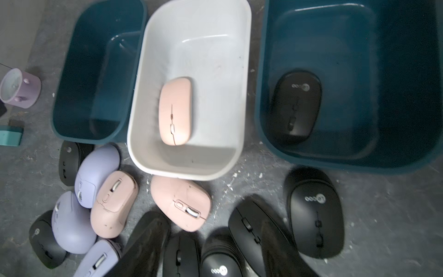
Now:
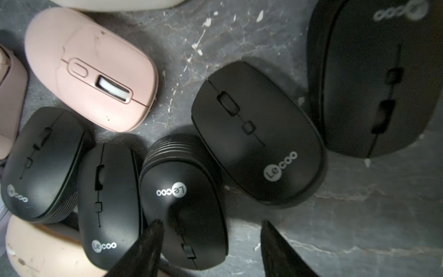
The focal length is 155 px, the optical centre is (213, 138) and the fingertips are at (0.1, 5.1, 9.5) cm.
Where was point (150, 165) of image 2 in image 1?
[208, 254]
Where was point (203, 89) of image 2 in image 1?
[234, 213]
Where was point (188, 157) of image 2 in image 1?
[228, 252]
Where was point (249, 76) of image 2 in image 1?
[257, 211]
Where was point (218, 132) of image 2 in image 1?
[242, 239]
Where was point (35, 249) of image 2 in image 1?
out of view
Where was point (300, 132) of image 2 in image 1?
[283, 245]
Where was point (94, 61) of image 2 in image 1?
[186, 200]
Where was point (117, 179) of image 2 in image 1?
[188, 259]
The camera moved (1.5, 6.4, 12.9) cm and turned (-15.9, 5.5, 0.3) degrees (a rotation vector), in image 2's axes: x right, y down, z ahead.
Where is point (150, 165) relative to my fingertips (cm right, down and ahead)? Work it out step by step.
In image 1: (208, 254)
Lens distortion: small
Corrected for the turn = (208, 254) rotated by (15.9, -5.5, -0.3) degrees = (195, 198)
Parallax in x = 195 - 150 = 45 px
Pixels from centre = 195 - 213 = -18 px
Depth = (focal length * move right - pixels from centre * move ahead) / parallax = (155 * 1.5 - (-18) * 12.9) / 45 = (232.5 - (-232.2)) / 45 = 464.7 / 45 = 10.3 cm
Right of the camera = (x - centre x) * depth / focal length = (150 - 213) * 10.3 / 155 = -4.2 cm
Down from the camera = (y - centre y) * depth / focal length = (165 - 138) * 10.3 / 155 = 1.8 cm
From the fingertips = (right, down, depth) - fingertips = (-4.2, 1.8, 10.3) - (0.1, 5.1, 9.5) = (-4.3, -3.3, 0.8) cm
Between the fingers? no
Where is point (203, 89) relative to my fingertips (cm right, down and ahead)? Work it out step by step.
In image 1: (234, 213)
Lens distortion: small, but non-square pixels can throw off triangulation
Depth: about 10.3 cm
Right of the camera: about -0.6 cm
Down from the camera: about -3.0 cm
From the fingertips = (right, down, depth) - fingertips = (-0.6, -3.0, 10.3) - (0.1, 5.1, 9.5) = (-0.7, -8.1, 0.8) cm
Between the fingers? no
